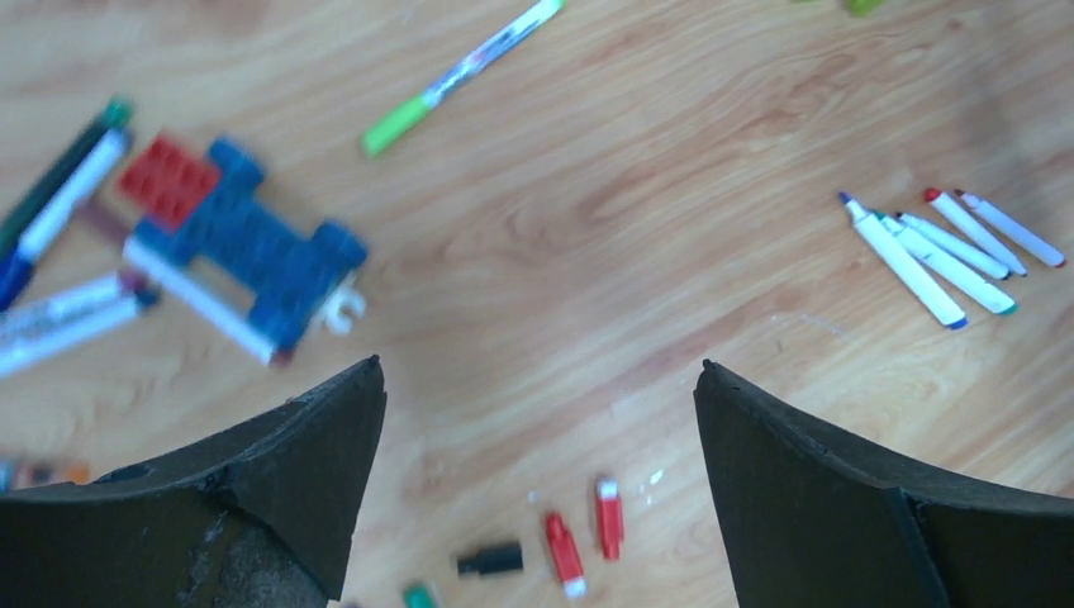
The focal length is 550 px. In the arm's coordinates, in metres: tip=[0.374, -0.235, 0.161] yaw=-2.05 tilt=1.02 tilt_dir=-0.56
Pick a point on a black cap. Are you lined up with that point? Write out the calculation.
Black cap: pixel (494, 560)
Where the gripper would land if lowered straight down: (503, 376)
Offset right in the image ≈ -0.003 m
Offset up in the image ≈ -0.092 m
Image right, in the arm's axes = (cos(yaw), sin(yaw)) = (cos(-2.05), sin(-2.05)) = (-0.461, -0.887)
Image up, in the arm's axes = (-sin(yaw), cos(yaw)) = (0.887, -0.461)
Move = offset right * image right + offset up * image up = -0.003 * (-0.461, -0.887) + (-0.092) * (0.887, -0.461) = (-0.080, 0.045) m
Goal = tip + move = (0.374, -0.235) + (-0.080, 0.045) = (0.294, -0.190) m
Length of the move = sqrt((-0.080)^2 + 0.045^2) = 0.092 m
Lined up (within 0.02 m)? 0.092 >= 0.02, so no
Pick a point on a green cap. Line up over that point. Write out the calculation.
Green cap: pixel (404, 117)
Where the gripper would land if lowered straight down: (503, 376)
Offset right in the image ≈ -0.056 m
Offset up in the image ≈ 0.133 m
Image right, in the arm's axes = (cos(yaw), sin(yaw)) = (cos(-2.05), sin(-2.05)) = (-0.461, -0.887)
Image up, in the arm's axes = (-sin(yaw), cos(yaw)) = (0.887, -0.461)
Move = offset right * image right + offset up * image up = -0.056 * (-0.461, -0.887) + 0.133 * (0.887, -0.461) = (0.144, -0.012) m
Goal = tip + move = (0.374, -0.235) + (0.144, -0.012) = (0.518, -0.247) m
Length of the move = sqrt(0.144^2 + (-0.012)^2) = 0.144 m
Lined up before the move (within 0.02 m)? 0.144 >= 0.02, so no
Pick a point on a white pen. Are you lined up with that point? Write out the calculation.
White pen: pixel (870, 228)
Where the gripper would land if lowered straight down: (503, 376)
Offset right in the image ≈ 0.218 m
Offset up in the image ≈ 0.090 m
Image right, in the arm's axes = (cos(yaw), sin(yaw)) = (cos(-2.05), sin(-2.05)) = (-0.461, -0.887)
Image up, in the arm's axes = (-sin(yaw), cos(yaw)) = (0.887, -0.461)
Move = offset right * image right + offset up * image up = 0.218 * (-0.461, -0.887) + 0.090 * (0.887, -0.461) = (-0.021, -0.235) m
Goal = tip + move = (0.374, -0.235) + (-0.021, -0.235) = (0.353, -0.470) m
Length of the move = sqrt((-0.021)^2 + (-0.235)^2) = 0.236 m
Lined up (within 0.02 m)? 0.236 >= 0.02, so no
